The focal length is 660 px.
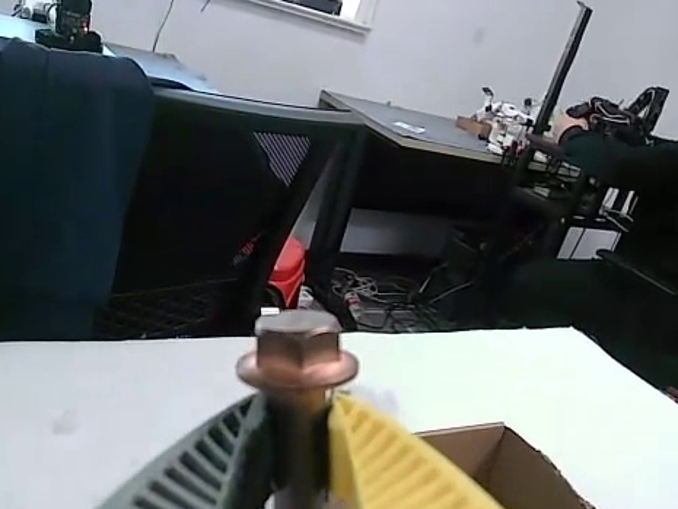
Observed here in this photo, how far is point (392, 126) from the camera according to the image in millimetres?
2567

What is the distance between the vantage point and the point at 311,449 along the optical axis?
11.7cm

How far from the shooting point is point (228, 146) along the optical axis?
74.0 cm

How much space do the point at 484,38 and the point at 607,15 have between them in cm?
69.0

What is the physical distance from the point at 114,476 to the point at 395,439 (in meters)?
0.44

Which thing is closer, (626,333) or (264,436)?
(264,436)

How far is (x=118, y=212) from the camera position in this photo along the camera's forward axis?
657 millimetres

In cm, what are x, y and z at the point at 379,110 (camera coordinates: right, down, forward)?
(17.8, -62.8, 288.5)

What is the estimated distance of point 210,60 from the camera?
9.066 ft

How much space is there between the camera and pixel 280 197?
0.88 meters

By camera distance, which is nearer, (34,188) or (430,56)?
(34,188)

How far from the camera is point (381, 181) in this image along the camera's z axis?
2763 millimetres

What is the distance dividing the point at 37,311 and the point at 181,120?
0.795 feet

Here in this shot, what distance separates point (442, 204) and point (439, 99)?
61.4cm

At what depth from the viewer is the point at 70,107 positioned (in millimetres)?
581

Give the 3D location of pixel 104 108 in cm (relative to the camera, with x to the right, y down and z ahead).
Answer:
(-21.1, -13.1, 59.4)

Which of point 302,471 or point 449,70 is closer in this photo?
point 302,471

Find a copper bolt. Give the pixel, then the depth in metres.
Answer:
[298, 473], 0.119 metres
